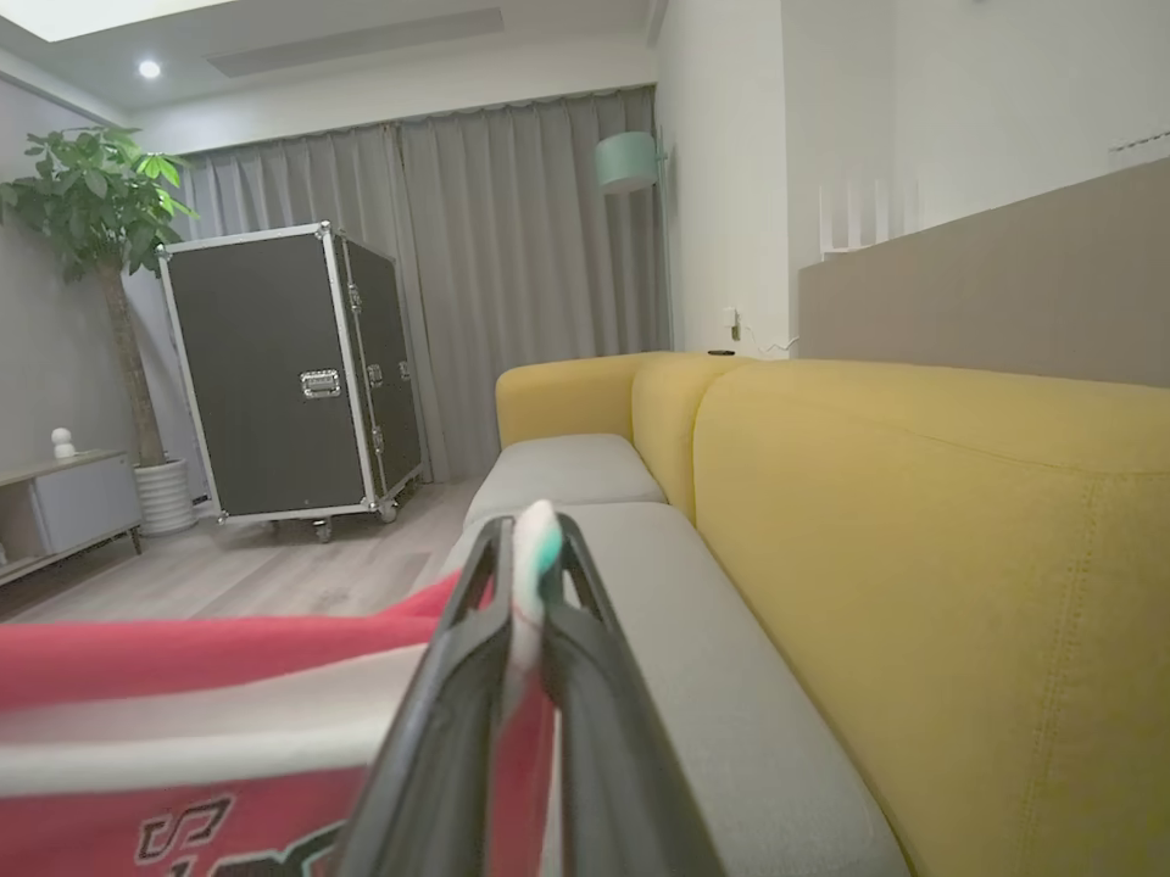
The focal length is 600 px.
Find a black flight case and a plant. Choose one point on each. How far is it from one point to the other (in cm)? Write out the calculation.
Black flight case: pixel (279, 366), depth ≈ 240.9 cm
Plant: pixel (89, 195), depth ≈ 251.4 cm
Gap in the image plane ≈ 116.8 cm
Depth gap = 251.4 - 240.9 = 10.5 cm
Straight-line distance = √(gap in the image plane² + depth gap²) = √(116.8² + 10.5²) = 117.3 cm
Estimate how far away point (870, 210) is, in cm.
143.3
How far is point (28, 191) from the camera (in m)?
2.45
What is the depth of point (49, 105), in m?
2.73
